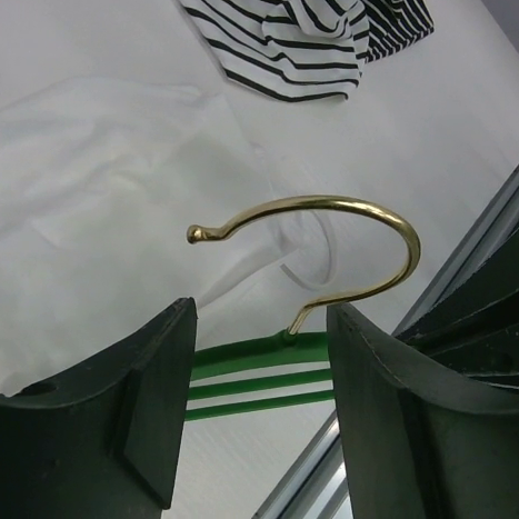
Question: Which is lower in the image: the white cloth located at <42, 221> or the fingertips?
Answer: The fingertips are lower in the image.

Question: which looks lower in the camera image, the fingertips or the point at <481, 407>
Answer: In the camera image, the point at <481, 407> appears lower than the fingertips.

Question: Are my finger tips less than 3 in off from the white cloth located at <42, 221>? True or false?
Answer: False.

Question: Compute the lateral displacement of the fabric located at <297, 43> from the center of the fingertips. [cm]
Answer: That's 3.2 cm to the right.

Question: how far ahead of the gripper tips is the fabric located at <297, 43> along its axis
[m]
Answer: I'd say 0.307 m.

